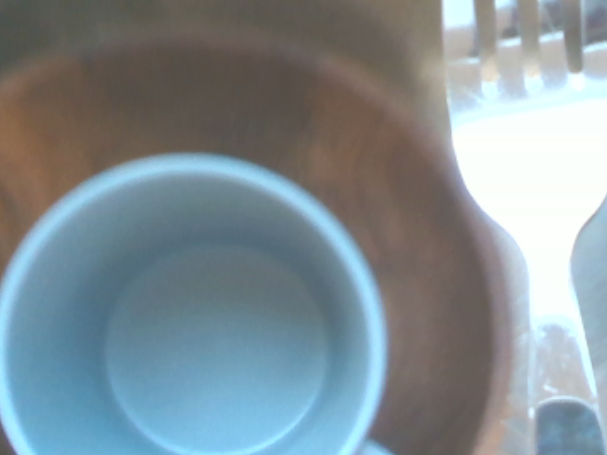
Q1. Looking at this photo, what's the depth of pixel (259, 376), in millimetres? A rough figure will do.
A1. I'd estimate 300 mm.

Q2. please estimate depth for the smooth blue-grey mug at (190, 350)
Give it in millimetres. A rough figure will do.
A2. 303 mm, roughly.

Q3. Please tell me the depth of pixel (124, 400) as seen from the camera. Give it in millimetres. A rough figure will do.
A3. Maybe 301 mm.

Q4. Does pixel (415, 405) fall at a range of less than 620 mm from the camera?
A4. Yes.

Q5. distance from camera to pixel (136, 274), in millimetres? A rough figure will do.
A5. Roughly 303 mm.

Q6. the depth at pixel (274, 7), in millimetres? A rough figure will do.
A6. Pixel (274, 7) sits about 334 mm away.

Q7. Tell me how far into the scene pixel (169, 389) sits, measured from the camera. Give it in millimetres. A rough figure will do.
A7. 301 mm from the camera.

